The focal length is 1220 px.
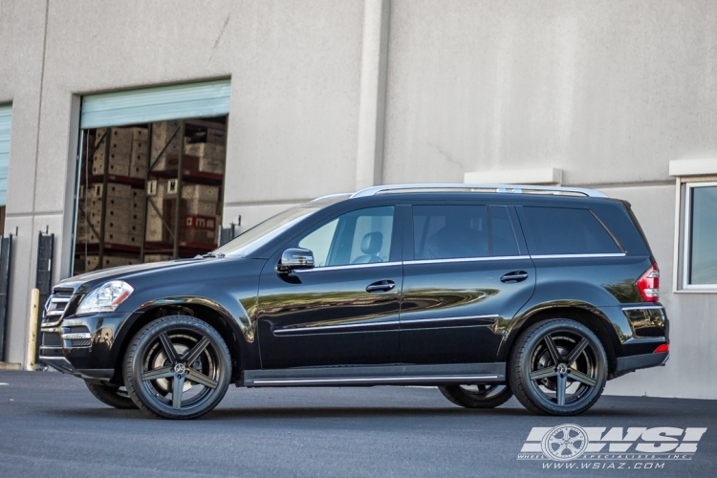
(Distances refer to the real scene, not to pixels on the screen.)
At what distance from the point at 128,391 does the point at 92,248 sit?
17.3 metres

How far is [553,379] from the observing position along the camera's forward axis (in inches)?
377

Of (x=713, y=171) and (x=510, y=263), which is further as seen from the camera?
(x=713, y=171)

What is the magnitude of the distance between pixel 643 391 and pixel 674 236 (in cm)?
186

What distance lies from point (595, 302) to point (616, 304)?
0.19 meters

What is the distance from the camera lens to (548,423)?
886 centimetres

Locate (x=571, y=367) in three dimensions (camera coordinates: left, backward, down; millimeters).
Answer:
(-1666, -9570, 1007)

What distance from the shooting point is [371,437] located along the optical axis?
764 cm

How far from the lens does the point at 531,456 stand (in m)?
6.84

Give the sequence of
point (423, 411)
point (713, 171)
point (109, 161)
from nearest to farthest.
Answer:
point (423, 411), point (713, 171), point (109, 161)

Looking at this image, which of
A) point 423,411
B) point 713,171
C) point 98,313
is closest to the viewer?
point 98,313

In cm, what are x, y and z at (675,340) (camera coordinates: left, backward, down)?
(-367, -1416, 118)

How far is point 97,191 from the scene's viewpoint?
25.5 metres

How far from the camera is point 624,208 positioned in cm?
1011

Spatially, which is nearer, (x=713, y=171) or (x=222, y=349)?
(x=222, y=349)

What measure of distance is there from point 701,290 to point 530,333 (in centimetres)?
528

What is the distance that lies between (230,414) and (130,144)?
1734 centimetres

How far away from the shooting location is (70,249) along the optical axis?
21.1m

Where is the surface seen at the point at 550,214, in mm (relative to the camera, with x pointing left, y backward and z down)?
(-1551, -9891, -197)

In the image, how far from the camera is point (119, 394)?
31.9ft

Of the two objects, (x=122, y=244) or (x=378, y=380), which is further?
(x=122, y=244)

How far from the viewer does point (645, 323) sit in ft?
31.8

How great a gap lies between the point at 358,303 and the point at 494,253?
1267 mm
